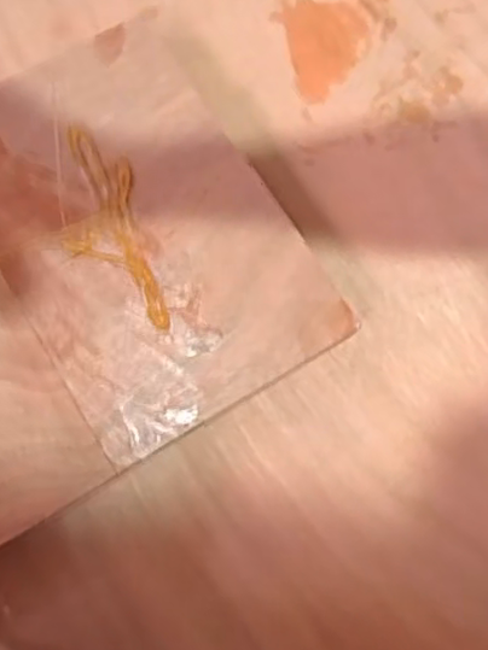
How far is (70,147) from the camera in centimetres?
39.7

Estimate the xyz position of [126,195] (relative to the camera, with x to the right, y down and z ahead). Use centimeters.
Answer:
(-6.1, -6.7, 39.4)

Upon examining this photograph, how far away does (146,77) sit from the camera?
1.399 feet

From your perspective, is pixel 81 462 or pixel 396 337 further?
pixel 396 337

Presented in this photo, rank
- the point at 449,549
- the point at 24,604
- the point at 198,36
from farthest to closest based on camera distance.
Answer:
the point at 198,36 → the point at 449,549 → the point at 24,604

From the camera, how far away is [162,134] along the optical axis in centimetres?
40.8

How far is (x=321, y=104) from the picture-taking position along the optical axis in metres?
0.45

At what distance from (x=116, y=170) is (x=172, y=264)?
0.06 m

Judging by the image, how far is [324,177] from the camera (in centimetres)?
43.5

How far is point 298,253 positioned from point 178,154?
0.271ft

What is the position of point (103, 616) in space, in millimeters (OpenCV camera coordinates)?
(-66, 136, 362)

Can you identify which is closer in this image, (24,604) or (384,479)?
(24,604)

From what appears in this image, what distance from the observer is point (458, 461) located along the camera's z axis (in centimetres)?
40.5

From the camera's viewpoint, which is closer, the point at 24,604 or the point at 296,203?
the point at 24,604

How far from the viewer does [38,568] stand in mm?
363

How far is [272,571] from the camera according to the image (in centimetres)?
38.1

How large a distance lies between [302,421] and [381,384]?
0.04 metres

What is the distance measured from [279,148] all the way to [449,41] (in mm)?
127

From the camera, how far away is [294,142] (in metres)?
0.44

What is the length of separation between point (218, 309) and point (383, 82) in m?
0.18

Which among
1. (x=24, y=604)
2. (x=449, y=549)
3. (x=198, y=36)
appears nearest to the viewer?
(x=24, y=604)

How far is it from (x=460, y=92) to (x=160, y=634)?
0.34m

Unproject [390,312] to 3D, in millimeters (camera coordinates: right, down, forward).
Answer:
(76, -7, 421)
